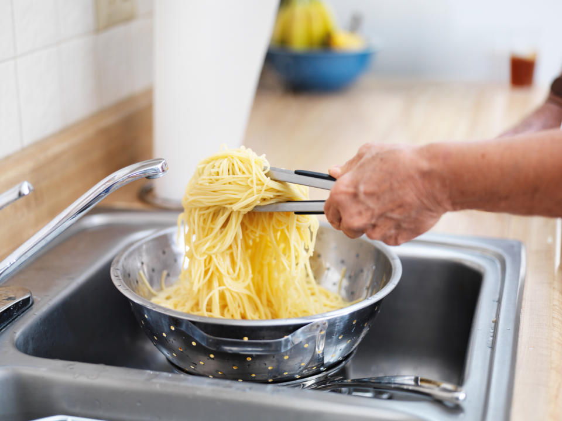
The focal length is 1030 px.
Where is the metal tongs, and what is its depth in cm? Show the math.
Location: (302, 181)
Edges: (252, 209), (335, 180)
Apparent size = sqrt((335 - 252)^2 + (209 - 180)^2) = 88 px
True size: about 8.9 cm
Distance from the camera = focal length * true size / apparent size = 1030 * 8.9 / 88 = 104.2 cm
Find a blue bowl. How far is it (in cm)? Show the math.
Location: (319, 68)
Edges: (273, 66), (368, 65)
Apparent size = sqrt((368 - 273)^2 + (66 - 65)^2) = 95 px
True size: about 19.0 cm
Distance from the camera = focal length * true size / apparent size = 1030 * 19.0 / 95 = 206.0 cm
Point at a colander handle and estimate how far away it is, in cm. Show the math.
Location: (260, 345)
Edges: (176, 328), (325, 338)
Apparent size = sqrt((325 - 176)^2 + (338 - 328)^2) = 149 px
True size: about 14.5 cm
Distance from the camera = focal length * true size / apparent size = 1030 * 14.5 / 149 = 100.2 cm
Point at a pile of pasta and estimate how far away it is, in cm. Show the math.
Location: (245, 245)
Edges: (212, 155), (271, 317)
Apparent size = sqrt((271 - 212)^2 + (317 - 155)^2) = 172 px
True size: about 18.8 cm
Distance from the camera = focal length * true size / apparent size = 1030 * 18.8 / 172 = 112.6 cm
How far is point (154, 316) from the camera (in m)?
1.02
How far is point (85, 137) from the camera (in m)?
1.36
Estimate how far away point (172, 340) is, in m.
1.03
